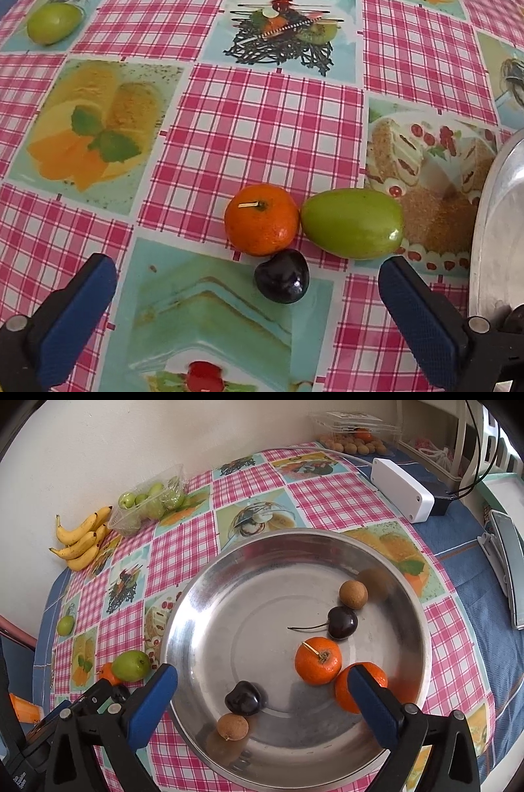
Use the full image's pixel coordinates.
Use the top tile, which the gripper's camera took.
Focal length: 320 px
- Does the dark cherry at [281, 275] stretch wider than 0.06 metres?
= no
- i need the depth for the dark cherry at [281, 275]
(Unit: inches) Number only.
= 5.5
